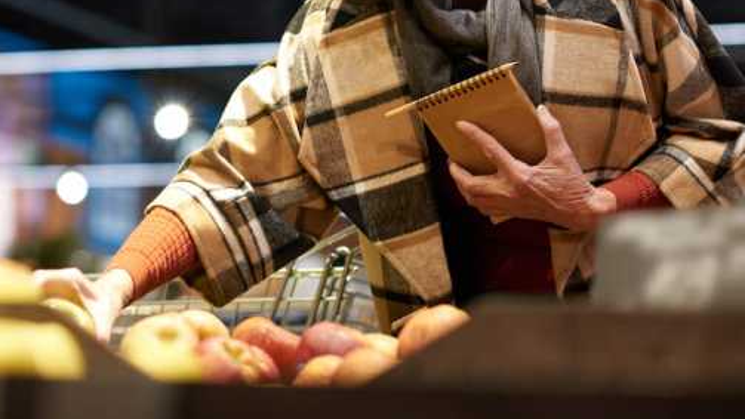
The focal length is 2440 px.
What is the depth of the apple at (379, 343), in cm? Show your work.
Edge pixels: (364, 335), (398, 349)
True size ≈ 3.0 cm
Apparent size = √((398 − 364)² + (349 − 335)²) = 37 px
Depth = focal length × true size ÷ apparent size = 2440 × 3.0 ÷ 37 = 197.8 cm
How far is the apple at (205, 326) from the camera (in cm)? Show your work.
Edge pixels: (180, 313), (229, 335)
True size ≈ 4.7 cm
Apparent size = √((229 − 180)² + (335 − 313)²) = 54 px
Depth = focal length × true size ÷ apparent size = 2440 × 4.7 ÷ 54 = 212.4 cm
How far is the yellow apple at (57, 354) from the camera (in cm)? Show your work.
Edge pixels: (57, 323), (57, 379)
True size ≈ 3.9 cm
Apparent size = 379 − 323 = 56 px
Depth = focal length × true size ÷ apparent size = 2440 × 3.9 ÷ 56 = 169.9 cm
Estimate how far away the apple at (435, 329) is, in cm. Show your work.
Edge pixels: (397, 354), (467, 313)
True size ≈ 6.7 cm
Apparent size = √((467 − 397)² + (354 − 313)²) = 81 px
Depth = focal length × true size ÷ apparent size = 2440 × 6.7 ÷ 81 = 201.8 cm
